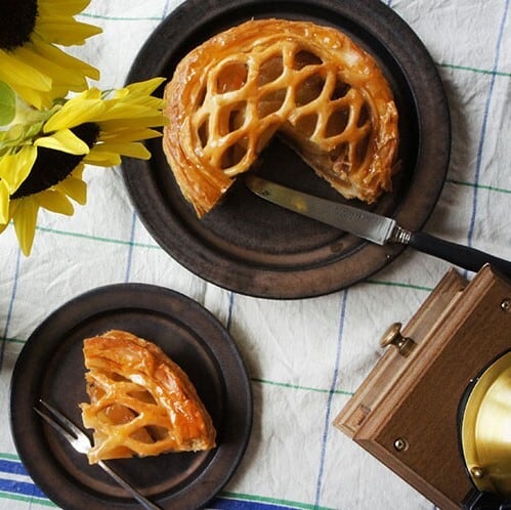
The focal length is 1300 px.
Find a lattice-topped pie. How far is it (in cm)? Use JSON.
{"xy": [284, 105], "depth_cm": 99.9}
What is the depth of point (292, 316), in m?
1.04
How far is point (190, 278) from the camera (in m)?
1.04
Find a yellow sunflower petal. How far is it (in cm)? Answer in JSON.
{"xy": [129, 134], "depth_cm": 80.4}
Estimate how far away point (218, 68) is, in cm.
99.3
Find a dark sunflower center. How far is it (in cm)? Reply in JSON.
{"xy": [55, 164], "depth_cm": 77.8}
